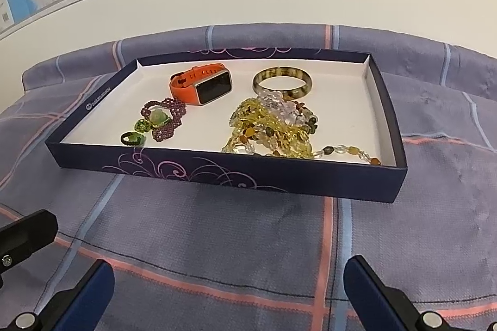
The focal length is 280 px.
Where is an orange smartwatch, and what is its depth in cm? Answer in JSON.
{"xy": [200, 84], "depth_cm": 26.2}
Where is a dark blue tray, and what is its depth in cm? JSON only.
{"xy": [226, 176], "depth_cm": 18.9}
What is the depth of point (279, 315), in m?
0.128
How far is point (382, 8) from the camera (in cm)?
27.6
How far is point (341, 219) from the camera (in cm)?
16.2
